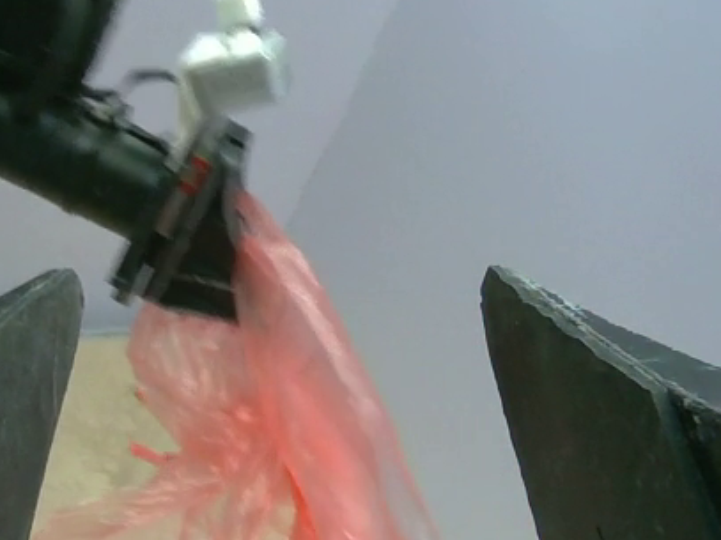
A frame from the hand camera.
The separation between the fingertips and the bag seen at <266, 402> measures 23.6 centimeters.
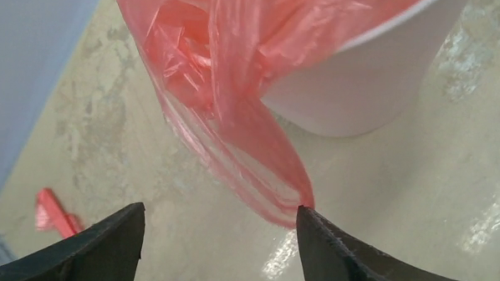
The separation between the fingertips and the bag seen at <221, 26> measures 7.9 centimeters.
